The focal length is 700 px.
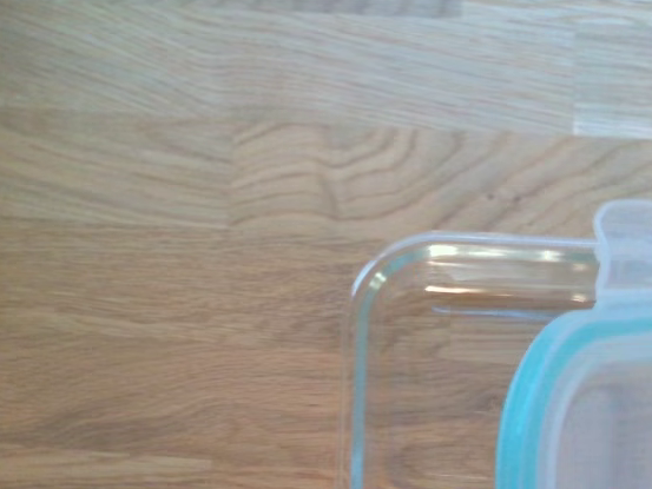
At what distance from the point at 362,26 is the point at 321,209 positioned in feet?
0.28

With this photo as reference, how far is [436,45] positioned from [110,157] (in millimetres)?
157

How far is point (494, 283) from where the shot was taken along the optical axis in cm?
31.0

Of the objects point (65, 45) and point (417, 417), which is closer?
point (417, 417)

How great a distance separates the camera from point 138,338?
1.037 feet

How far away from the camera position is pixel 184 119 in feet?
1.07

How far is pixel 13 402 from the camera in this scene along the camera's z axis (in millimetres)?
316

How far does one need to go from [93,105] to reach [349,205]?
0.417 feet

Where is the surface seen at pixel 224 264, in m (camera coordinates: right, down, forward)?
(-0.046, 0.009, 0.317)

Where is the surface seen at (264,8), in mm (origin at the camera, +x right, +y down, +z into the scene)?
(-28, -109, 328)

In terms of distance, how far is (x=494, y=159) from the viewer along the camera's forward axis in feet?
1.03

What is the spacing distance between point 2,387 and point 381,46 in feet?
0.75

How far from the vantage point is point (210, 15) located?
33.0 cm

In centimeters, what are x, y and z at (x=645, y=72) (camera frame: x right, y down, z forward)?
(14.1, -7.6, 31.5)

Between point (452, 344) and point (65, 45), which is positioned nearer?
point (452, 344)

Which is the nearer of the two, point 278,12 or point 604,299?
point 604,299

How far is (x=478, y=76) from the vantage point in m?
0.32

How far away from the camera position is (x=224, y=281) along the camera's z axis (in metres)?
0.32

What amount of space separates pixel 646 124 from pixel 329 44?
0.14m

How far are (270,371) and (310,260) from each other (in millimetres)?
52

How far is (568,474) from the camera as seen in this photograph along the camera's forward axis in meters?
0.29
